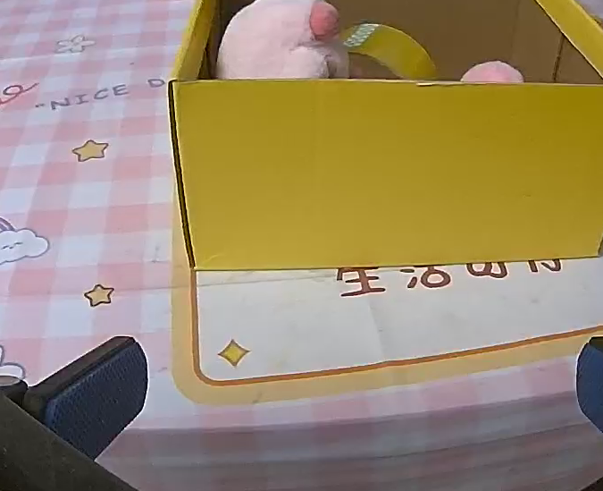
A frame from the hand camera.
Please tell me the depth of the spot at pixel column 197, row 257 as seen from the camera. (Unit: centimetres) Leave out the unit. 36.1
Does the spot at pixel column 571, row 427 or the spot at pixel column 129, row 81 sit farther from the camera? spot at pixel column 129, row 81
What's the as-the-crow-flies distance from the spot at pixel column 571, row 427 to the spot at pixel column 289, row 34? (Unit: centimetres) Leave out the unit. 25.5
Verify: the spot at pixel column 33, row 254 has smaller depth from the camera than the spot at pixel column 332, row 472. No
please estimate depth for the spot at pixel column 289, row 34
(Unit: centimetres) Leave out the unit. 32.9
